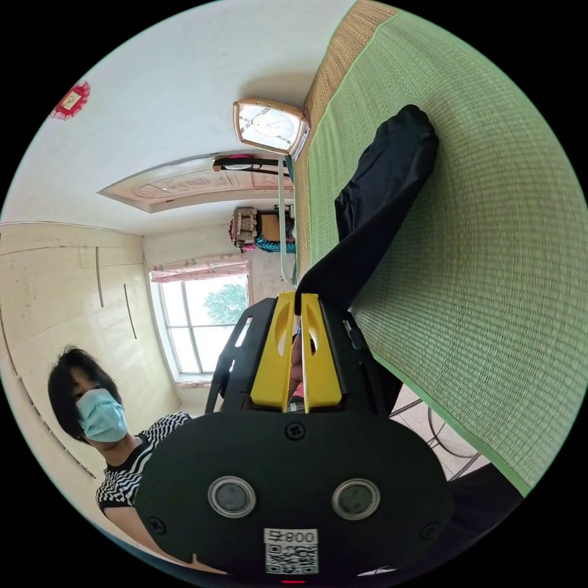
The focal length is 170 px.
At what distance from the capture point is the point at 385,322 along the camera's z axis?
31.4 centimetres

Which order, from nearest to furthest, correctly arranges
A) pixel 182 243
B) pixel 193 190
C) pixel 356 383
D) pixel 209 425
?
pixel 209 425 < pixel 356 383 < pixel 193 190 < pixel 182 243

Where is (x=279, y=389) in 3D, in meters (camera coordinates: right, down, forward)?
(-0.005, 0.037, 0.063)

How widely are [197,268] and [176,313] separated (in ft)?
4.466

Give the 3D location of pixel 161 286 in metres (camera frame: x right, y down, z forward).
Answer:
(-3.127, -0.269, 3.352)

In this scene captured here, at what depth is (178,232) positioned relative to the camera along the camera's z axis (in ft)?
9.748

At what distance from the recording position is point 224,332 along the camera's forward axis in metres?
3.893

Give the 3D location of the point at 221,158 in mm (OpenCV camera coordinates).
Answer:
(-592, -1143, 1063)

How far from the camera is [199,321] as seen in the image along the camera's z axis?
372.1 centimetres

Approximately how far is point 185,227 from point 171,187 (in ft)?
5.731

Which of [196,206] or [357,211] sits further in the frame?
[196,206]

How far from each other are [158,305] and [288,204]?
3.708 m

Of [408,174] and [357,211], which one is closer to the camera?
[408,174]

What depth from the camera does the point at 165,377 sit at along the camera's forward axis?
348.2 centimetres

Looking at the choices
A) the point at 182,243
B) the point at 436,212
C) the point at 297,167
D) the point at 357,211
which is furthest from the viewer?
the point at 182,243

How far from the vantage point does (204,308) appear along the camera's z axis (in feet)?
12.024

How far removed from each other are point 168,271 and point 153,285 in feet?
2.146

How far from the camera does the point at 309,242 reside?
86.6 cm

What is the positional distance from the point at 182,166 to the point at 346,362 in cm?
184.4

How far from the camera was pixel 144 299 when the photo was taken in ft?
9.931

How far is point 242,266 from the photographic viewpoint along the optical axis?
3406 mm

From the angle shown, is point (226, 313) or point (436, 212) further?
point (226, 313)

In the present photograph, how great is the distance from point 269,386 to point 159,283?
4553mm
